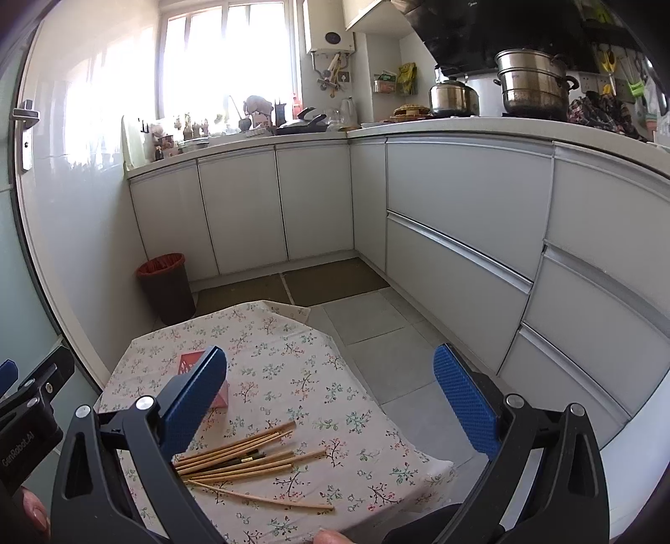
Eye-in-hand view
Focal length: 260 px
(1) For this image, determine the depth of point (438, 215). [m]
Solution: 0.77 m
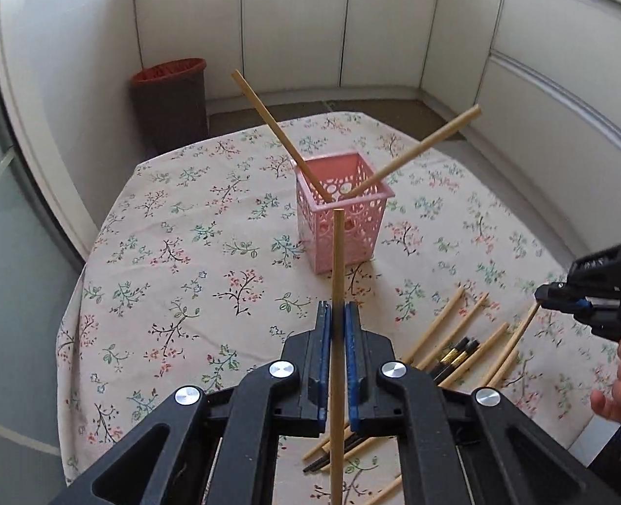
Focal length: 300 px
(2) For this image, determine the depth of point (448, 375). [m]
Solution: 0.24 m
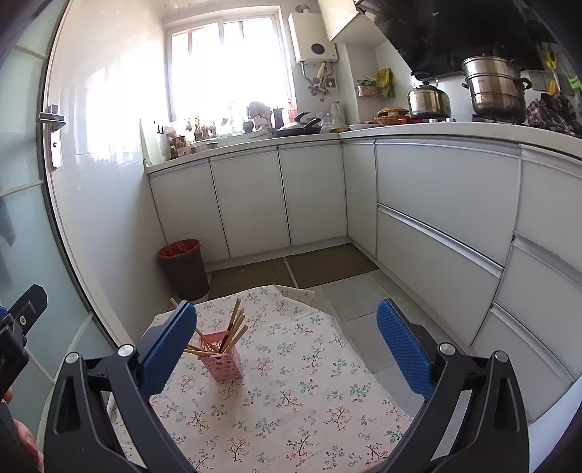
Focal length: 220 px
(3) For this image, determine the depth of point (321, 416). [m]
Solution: 0.33 m
